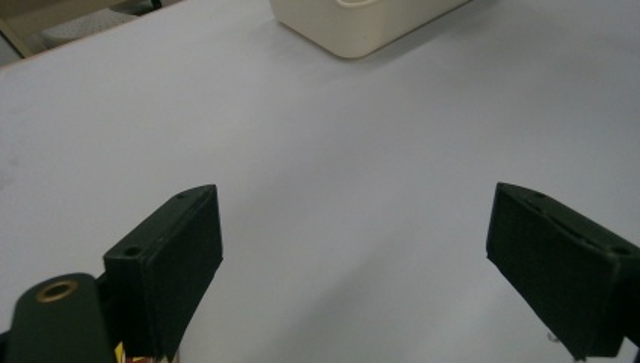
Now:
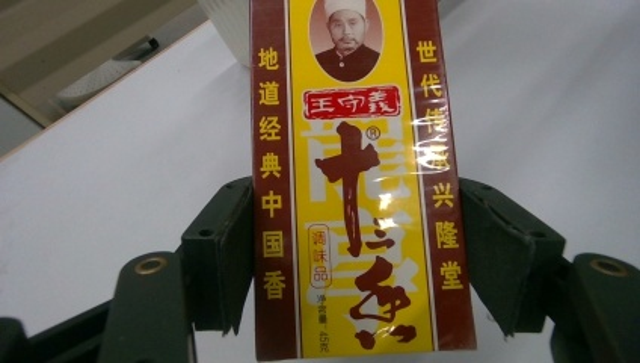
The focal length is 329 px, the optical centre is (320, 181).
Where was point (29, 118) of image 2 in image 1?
[12, 47]
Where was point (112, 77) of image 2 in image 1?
[107, 27]
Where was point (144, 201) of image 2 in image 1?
[172, 123]
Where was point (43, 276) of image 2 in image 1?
[61, 173]
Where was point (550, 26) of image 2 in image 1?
[564, 40]
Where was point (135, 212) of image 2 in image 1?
[162, 131]
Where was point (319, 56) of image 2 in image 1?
out of view
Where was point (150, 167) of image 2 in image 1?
[179, 95]
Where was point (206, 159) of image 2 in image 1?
[238, 96]
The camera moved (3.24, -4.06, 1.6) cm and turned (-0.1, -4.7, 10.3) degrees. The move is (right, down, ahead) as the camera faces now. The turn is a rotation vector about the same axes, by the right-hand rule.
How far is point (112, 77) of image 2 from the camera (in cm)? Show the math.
In image 1: (107, 27)
Lens distortion: small
Without the rotation = (107, 27) rotated by (0.1, 4.7, -10.3) degrees = (121, 70)
Shift in x = 121 − 112 = 9 px, too small to triangulate
Depth ≈ 158.4 cm
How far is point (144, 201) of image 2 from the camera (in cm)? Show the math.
In image 1: (172, 123)
Lens distortion: small
Without the rotation = (172, 123) rotated by (0.1, 4.7, -10.3) degrees = (196, 148)
Shift in y = 148 − 201 = -53 px
Pixels from centre = 148 − 181 = -33 px
Depth = (focal length × move down − pixels from centre × move ahead) / shift = (329 × (-4.06) − (-33) × 1.6) / (-53) = (-1335.74 − (-52.8)) / (-53) = -1282.94 / (-53) = 24.2 cm
